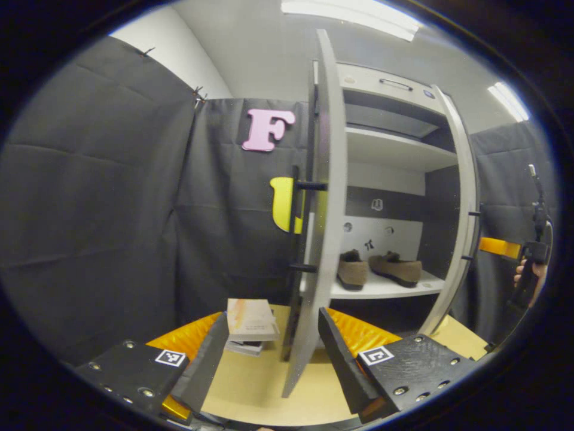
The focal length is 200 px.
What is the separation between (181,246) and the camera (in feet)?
3.224

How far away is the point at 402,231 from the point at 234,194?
2.813 ft

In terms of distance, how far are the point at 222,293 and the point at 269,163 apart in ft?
2.974

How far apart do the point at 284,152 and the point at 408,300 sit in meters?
1.070

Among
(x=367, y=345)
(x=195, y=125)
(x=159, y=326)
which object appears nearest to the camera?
(x=367, y=345)

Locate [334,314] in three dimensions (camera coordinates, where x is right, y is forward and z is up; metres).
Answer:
(0.039, 0.129, -0.088)

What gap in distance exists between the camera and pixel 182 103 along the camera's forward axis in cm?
87.3

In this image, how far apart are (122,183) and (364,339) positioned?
0.915m

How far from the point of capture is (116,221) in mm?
554

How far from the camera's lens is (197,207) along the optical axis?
0.986 meters

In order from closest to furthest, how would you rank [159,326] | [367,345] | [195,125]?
[367,345] → [159,326] → [195,125]

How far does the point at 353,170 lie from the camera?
713 millimetres

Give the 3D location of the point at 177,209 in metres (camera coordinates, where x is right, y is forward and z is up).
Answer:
(-0.639, 0.992, 0.040)

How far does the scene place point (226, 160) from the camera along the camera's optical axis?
1018 millimetres

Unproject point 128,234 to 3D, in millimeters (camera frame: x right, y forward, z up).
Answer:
(-688, 622, -96)

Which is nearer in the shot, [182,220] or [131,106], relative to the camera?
[131,106]

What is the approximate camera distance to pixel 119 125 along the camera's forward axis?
0.476 m

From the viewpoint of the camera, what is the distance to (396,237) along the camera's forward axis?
0.682 meters

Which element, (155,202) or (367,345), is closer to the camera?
(367,345)

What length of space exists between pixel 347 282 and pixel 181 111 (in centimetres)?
130.1

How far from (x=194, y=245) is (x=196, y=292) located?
33.5 centimetres

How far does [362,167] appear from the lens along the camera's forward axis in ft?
2.325

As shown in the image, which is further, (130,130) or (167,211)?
(167,211)
